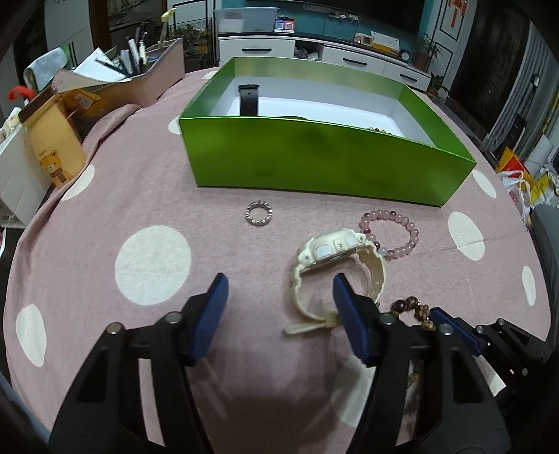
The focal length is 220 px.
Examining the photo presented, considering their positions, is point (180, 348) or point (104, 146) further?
point (104, 146)

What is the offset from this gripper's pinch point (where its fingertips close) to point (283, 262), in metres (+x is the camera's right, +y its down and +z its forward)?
(0.003, -0.004, 0.026)

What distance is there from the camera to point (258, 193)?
0.191m

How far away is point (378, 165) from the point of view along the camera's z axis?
16.2 centimetres

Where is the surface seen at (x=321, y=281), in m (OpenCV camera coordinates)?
(0.030, 0.043, 0.149)

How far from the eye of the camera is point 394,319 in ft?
0.242

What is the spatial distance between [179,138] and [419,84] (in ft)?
7.841

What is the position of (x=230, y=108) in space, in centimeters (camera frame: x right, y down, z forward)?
(-7.1, -16.3, 27.4)

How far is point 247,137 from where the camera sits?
0.147m

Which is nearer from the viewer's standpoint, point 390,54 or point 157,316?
point 157,316

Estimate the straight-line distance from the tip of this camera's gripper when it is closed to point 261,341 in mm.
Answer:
45

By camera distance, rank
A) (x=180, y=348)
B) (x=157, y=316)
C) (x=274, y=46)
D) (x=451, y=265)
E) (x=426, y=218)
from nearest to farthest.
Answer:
(x=180, y=348) < (x=157, y=316) < (x=451, y=265) < (x=426, y=218) < (x=274, y=46)

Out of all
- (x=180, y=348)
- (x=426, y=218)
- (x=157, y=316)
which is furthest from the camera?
(x=426, y=218)

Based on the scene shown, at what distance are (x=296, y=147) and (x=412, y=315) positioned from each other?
161 mm

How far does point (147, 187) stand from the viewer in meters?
0.188

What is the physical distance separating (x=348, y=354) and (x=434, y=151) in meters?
0.173

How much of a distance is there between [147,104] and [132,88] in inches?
1.88

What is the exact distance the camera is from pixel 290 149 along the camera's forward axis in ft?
0.510

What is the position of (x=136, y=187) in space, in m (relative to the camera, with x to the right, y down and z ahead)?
(-0.150, -0.035, 0.187)

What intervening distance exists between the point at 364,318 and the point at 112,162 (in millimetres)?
306

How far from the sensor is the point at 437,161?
14.8 centimetres

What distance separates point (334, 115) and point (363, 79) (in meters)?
0.081

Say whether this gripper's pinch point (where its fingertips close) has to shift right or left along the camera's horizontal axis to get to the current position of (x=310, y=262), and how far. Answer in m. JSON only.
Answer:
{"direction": "right", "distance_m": 0.019}

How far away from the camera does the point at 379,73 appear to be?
1.464 m

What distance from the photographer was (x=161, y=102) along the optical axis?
29.9cm

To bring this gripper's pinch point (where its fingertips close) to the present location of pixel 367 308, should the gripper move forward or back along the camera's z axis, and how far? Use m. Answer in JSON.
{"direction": "back", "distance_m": 0.046}
